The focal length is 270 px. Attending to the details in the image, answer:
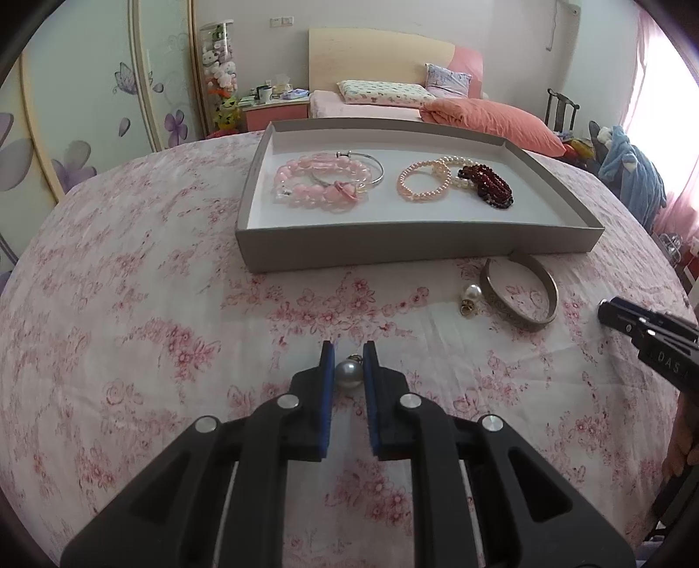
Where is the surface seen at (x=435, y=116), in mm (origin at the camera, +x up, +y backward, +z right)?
(906, -1182, 469)

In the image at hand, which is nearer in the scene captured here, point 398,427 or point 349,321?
point 398,427

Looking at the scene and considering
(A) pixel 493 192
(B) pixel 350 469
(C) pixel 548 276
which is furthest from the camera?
(A) pixel 493 192

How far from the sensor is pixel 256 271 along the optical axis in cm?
15.7

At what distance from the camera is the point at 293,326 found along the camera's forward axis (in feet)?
0.457

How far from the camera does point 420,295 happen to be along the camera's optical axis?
15.6 centimetres

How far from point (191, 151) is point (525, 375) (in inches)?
17.34

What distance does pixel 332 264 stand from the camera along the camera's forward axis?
0.161 meters

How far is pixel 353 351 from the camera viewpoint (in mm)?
132

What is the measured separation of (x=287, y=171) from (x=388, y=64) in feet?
6.958

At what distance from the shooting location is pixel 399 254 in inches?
6.43

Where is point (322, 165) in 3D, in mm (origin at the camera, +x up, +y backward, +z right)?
(112, -234, -25)

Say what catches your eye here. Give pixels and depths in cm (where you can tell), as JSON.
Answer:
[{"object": "grey pearl earring", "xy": [348, 374], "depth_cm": 11.9}, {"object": "white pearl earring", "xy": [471, 299], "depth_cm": 14.7}, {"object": "open metal cuff", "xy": [520, 291], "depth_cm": 16.1}, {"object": "flowered bedcover", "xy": [131, 328], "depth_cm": 12.7}, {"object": "grey tray", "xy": [393, 251], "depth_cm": 16.0}, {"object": "thin silver bangle", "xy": [371, 168]}]

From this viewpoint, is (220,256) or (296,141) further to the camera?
(296,141)

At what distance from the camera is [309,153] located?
269mm

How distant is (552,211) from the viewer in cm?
23.8

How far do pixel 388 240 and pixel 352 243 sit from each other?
21mm

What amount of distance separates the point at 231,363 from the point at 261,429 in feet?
0.235
